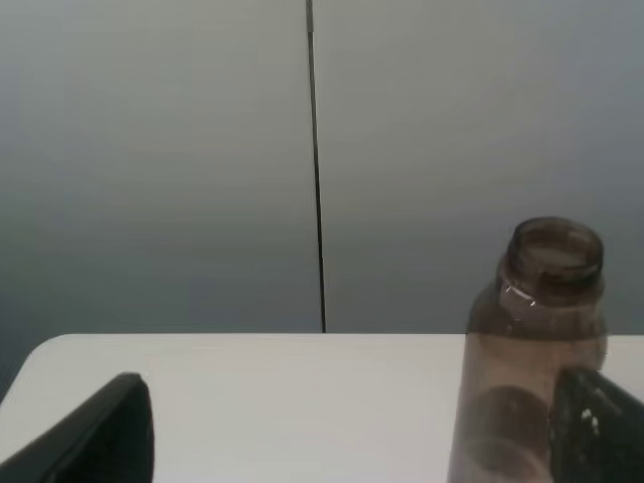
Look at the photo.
Input: What distance separates pixel 492,97 from the camera? [centimeters]
Output: 56.3 cm.
Input: What distance separates pixel 437,33 from the camera? [centimeters]
Output: 53.6 cm.
Input: What distance separates pixel 236,346 from the camera? [centimeters]
Output: 54.6 cm.
Input: What distance separates pixel 192,191 from the camera? [centimeters]
Output: 63.6 cm.
